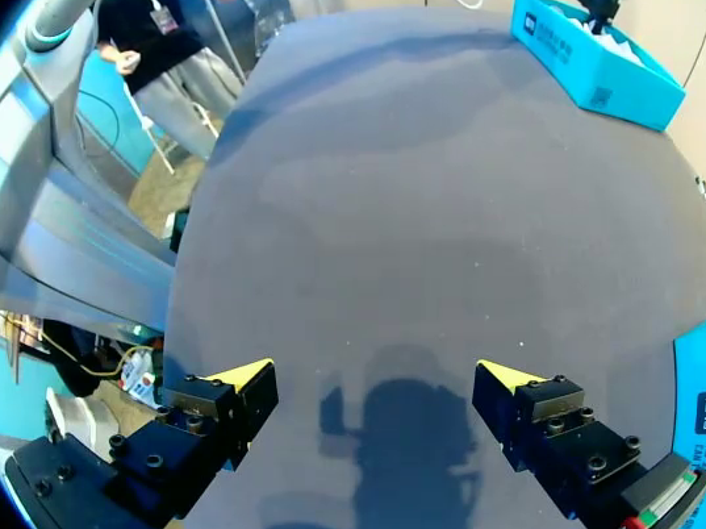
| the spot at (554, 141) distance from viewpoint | 287 mm |
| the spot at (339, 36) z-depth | 505 mm |
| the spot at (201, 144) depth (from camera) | 1052 mm |
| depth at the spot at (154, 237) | 614 mm |
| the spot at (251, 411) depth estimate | 85 mm |
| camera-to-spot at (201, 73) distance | 816 mm |
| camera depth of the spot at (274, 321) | 266 mm |
